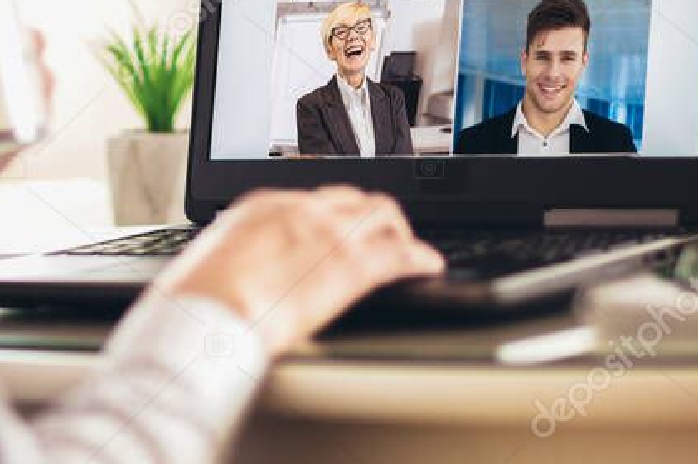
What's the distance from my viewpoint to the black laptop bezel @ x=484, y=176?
approx. 155.4 cm
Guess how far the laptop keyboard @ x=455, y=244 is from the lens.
approx. 137.1 cm
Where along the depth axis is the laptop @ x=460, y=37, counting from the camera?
approx. 156.5 cm
